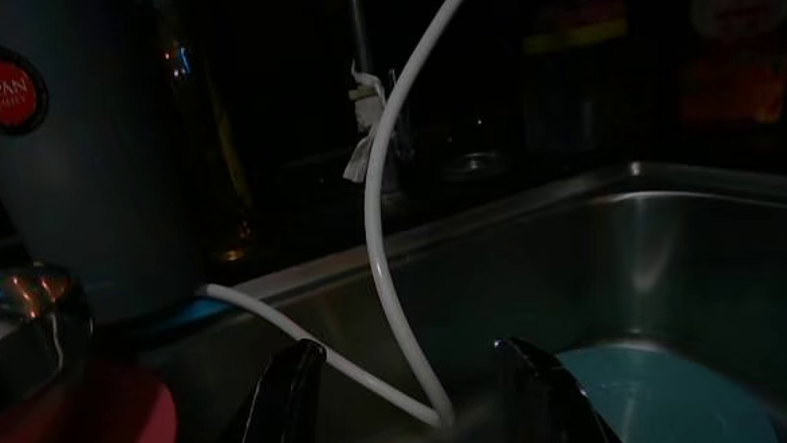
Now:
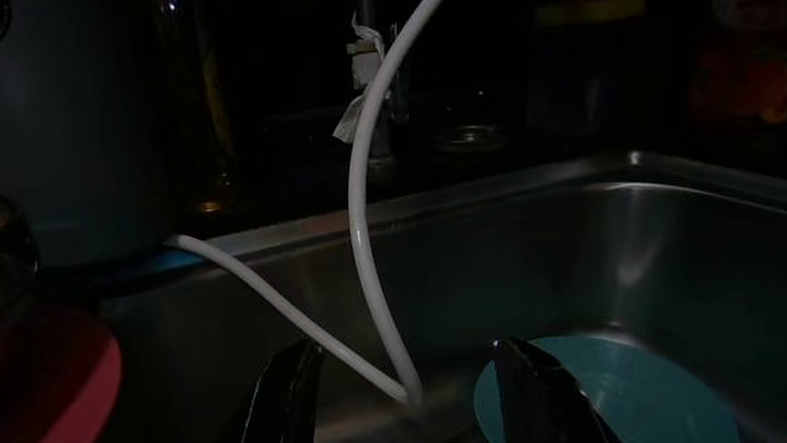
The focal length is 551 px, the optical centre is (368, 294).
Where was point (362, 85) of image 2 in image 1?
[366, 127]
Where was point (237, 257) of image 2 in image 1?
[263, 300]
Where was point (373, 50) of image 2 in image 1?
[374, 94]
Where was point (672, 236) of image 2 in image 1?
[681, 241]
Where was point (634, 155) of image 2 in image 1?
[635, 165]
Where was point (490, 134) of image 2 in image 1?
[492, 160]
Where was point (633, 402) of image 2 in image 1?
[663, 407]
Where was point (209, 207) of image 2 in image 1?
[232, 255]
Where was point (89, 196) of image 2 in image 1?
[123, 256]
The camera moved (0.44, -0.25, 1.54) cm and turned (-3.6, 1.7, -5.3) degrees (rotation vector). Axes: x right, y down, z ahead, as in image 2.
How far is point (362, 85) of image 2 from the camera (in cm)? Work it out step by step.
Match in image 1: (366, 127)
Lens distortion: small
Without the rotation = (366, 127) rotated by (3.6, -1.7, 5.3) degrees = (367, 88)
Shift in x = 367 - 362 = 5 px, too small to triangulate
Depth by eye: about 45.1 cm
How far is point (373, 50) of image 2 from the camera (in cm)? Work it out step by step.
Match in image 1: (374, 94)
Lens distortion: small
Without the rotation = (374, 94) rotated by (3.6, -1.7, 5.3) degrees = (378, 55)
Shift in x = 378 - 373 = 5 px, too small to triangulate
Depth by eye: about 44.0 cm
